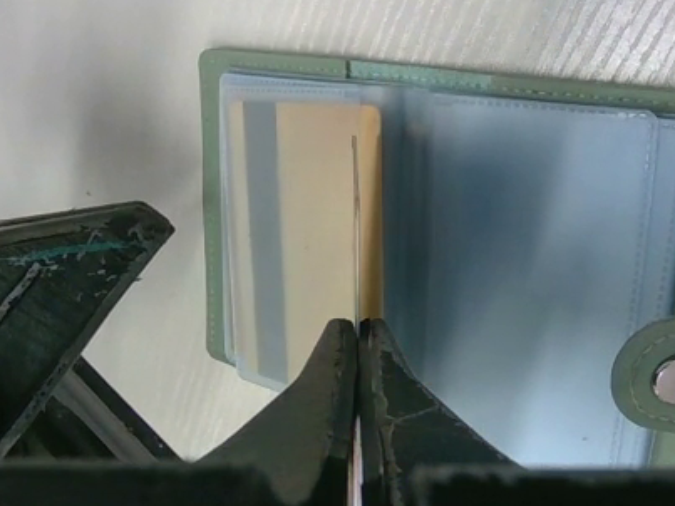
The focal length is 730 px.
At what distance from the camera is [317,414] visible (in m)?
0.093

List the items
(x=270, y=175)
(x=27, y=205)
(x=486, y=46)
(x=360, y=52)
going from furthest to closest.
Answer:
(x=27, y=205)
(x=270, y=175)
(x=360, y=52)
(x=486, y=46)

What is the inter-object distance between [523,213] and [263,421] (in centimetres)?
10.1

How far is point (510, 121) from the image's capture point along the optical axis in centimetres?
17.0

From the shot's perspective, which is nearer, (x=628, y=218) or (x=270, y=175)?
(x=628, y=218)

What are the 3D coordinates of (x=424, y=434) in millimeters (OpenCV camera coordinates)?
(10, 22, 86)

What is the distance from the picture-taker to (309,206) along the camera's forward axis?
0.206 meters

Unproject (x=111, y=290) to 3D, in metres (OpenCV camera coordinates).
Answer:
(-0.065, 0.011, 0.211)

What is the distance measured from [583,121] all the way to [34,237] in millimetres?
146

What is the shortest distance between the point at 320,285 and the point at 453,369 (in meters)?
0.045

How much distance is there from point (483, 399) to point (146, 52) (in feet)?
0.518

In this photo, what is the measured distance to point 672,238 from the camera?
153 millimetres

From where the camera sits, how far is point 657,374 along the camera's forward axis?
13.9 centimetres

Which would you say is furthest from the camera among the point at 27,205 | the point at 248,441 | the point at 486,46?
the point at 27,205

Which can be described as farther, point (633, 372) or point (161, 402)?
point (161, 402)

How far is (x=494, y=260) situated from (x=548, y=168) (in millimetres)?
27

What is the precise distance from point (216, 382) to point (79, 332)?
0.220ft

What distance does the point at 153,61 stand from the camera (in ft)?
0.801

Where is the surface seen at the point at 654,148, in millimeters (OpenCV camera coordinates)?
(67, -22, 151)

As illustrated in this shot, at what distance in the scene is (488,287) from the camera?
0.181 m

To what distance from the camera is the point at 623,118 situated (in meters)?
0.154

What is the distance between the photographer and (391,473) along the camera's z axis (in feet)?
0.236

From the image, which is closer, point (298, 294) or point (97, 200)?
point (298, 294)
